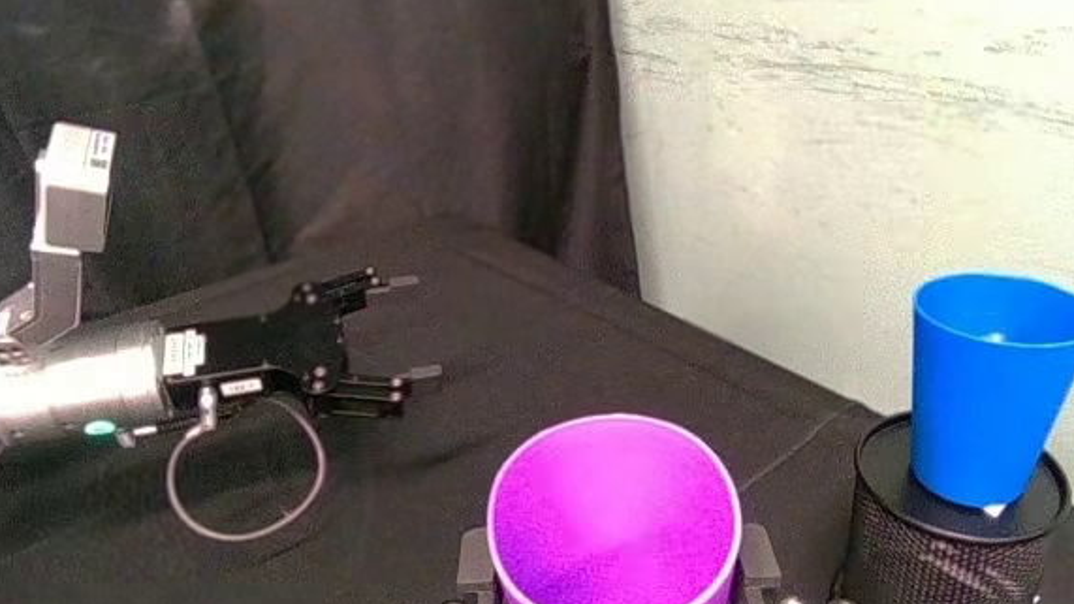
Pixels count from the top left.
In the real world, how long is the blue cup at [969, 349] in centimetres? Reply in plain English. Estimated 9.6 centimeters.
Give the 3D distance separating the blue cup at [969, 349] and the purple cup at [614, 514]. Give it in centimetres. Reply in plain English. Best guess: 16.5 centimeters.
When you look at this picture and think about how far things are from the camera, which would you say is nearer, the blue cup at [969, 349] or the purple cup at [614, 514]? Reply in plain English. The purple cup is closer.
